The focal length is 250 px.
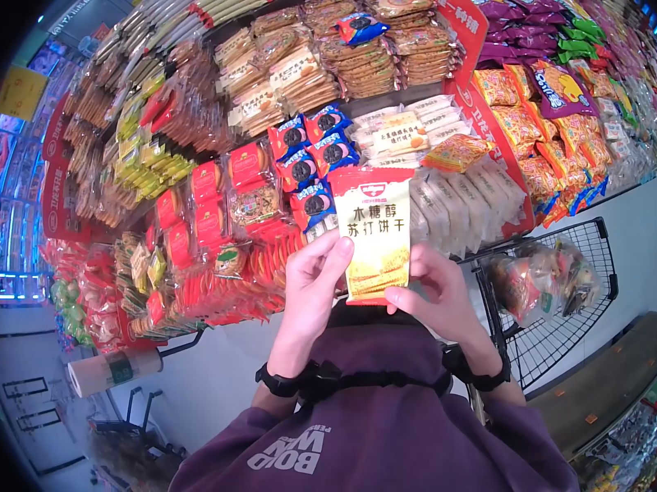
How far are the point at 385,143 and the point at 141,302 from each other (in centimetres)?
61.4

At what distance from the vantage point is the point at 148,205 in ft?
1.44

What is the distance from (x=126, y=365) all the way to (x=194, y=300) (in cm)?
31.1

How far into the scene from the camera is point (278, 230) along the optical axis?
40.0 centimetres

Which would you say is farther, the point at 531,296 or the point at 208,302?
the point at 531,296

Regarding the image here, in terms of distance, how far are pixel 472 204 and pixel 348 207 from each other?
0.19 metres

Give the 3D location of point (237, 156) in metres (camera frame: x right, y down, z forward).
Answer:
(-0.151, -0.146, 0.379)

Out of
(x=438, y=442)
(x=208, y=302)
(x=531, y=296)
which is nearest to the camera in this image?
(x=438, y=442)

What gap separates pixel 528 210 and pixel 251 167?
16.57 inches

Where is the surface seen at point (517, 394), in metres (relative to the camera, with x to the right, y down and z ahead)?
(0.260, 0.209, 0.234)

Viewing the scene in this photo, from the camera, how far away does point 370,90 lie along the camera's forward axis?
0.33 meters

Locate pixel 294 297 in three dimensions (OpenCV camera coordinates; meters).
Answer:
(-0.032, 0.049, 0.236)

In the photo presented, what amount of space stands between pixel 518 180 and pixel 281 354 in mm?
378

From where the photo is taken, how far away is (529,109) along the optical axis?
0.27 metres

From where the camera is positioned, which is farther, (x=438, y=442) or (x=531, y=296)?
(x=531, y=296)

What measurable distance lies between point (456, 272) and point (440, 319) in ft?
0.16

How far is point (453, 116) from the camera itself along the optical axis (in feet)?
1.12

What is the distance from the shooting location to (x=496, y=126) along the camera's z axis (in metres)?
0.27

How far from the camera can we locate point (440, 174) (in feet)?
1.12

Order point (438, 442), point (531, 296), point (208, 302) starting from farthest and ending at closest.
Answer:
point (531, 296) → point (208, 302) → point (438, 442)

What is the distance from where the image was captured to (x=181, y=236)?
0.40m

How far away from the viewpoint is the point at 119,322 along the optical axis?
1.422 ft

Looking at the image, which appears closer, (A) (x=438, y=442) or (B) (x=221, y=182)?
(A) (x=438, y=442)
